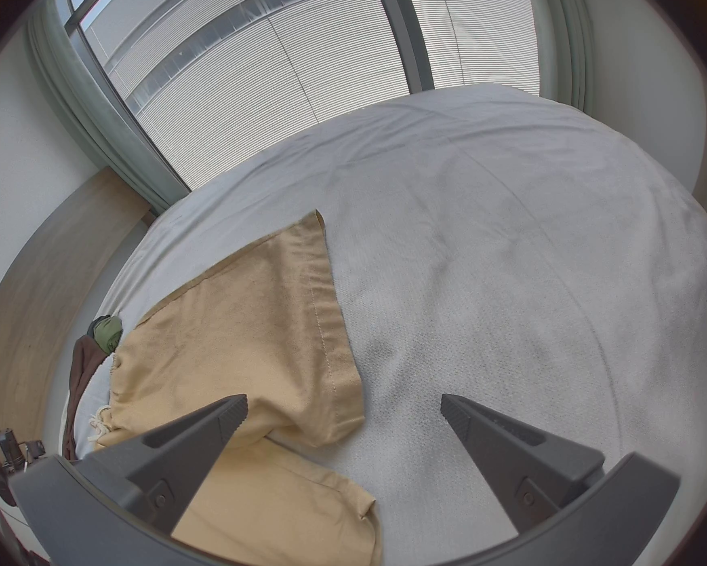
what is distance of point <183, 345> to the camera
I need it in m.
Relative to the camera, point <183, 345> sits at a depth of 0.199 meters.

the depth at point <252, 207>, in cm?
The camera sees point <252, 207> at a depth of 37.7 centimeters.

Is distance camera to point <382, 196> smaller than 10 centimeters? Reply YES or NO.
NO.

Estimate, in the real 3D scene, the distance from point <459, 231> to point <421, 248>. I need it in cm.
The estimated distance from point <421, 248> to point <459, 231> is 4.0 centimeters.

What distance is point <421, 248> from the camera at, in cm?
Point <421, 248> sits 18.2 centimeters from the camera.

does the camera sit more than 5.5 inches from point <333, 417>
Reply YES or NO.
NO.

